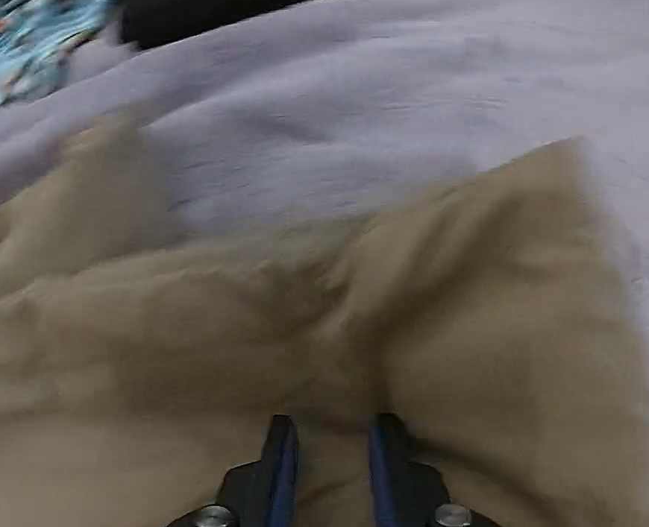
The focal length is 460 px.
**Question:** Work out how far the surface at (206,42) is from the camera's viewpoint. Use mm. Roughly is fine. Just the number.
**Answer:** 274

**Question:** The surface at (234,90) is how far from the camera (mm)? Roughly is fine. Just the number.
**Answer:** 250

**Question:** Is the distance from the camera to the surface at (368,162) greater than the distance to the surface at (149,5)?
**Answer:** No.

